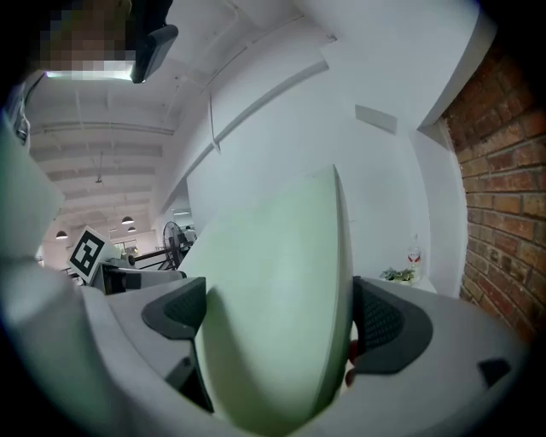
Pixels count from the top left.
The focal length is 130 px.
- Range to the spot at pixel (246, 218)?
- Roughly 12.6 cm.
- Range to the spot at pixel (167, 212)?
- Roughly 356.4 cm.
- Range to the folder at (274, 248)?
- Roughly 9.1 cm.
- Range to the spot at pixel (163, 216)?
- Roughly 365.9 cm.
